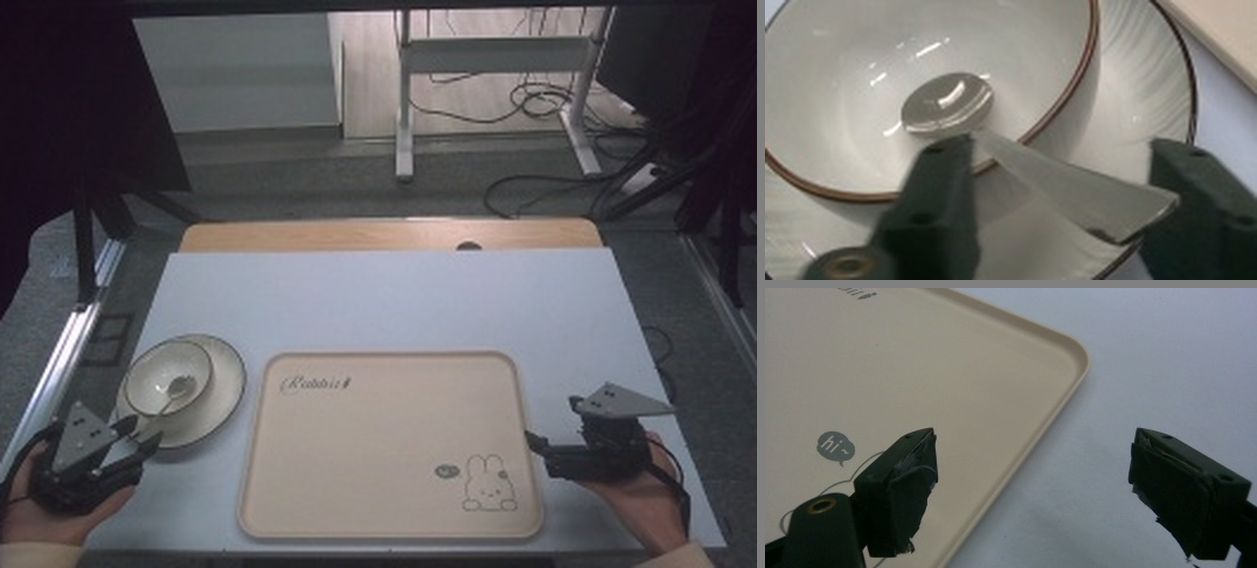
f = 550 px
Tell me how far it is between the cream bowl near [867, 46] and the ribbed cream plate near [1147, 84]. Use inches. Tell me briefly. Somewhere around 4.3 inches.
how far is it point [927, 18] to point [1167, 268]
Use inches. Tell me briefly. About 6.0 inches, straight-line.
How much distance lies between point [1039, 31] and point [1218, 241], point to point, in inches? Tell me briefly. Approximately 5.3 inches.
quick q: the cream bowl near [867, 46] under 6 inches from the cam? no
How far back from the lens is the ribbed cream plate near [1147, 84], in inches? Answer in a sentence. It's 8.5 inches away.
